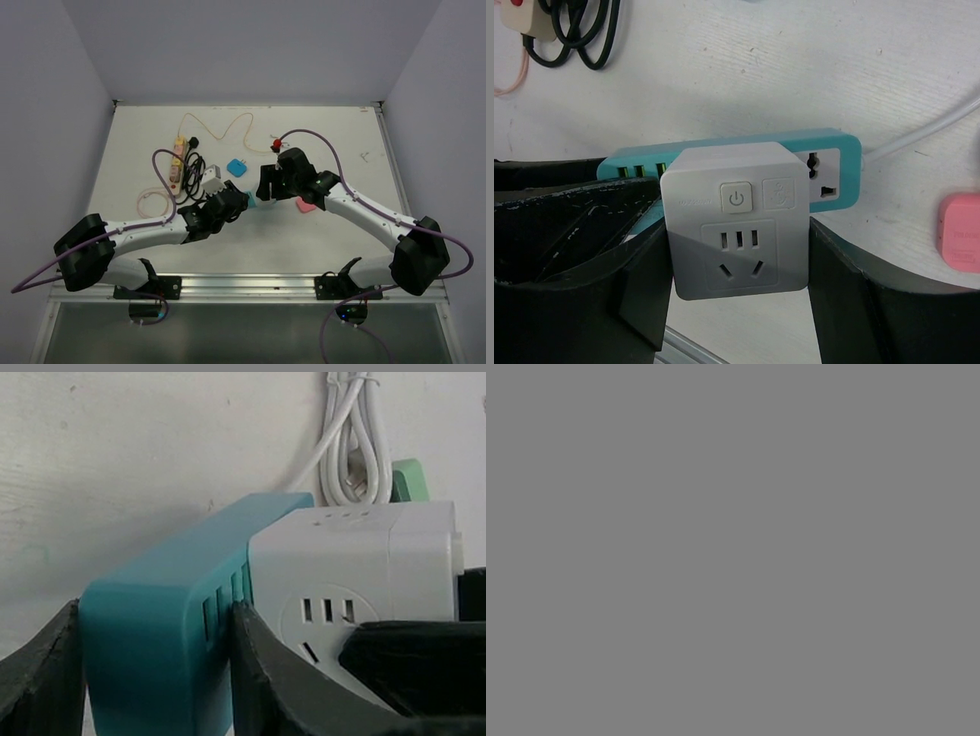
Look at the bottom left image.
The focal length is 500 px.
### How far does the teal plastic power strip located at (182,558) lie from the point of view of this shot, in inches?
5.7

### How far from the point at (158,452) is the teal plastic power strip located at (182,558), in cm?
13.4

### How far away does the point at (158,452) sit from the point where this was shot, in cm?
26.4

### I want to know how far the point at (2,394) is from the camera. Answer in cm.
20.8

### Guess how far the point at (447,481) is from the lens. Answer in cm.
47.9

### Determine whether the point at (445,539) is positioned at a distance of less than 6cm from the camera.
no

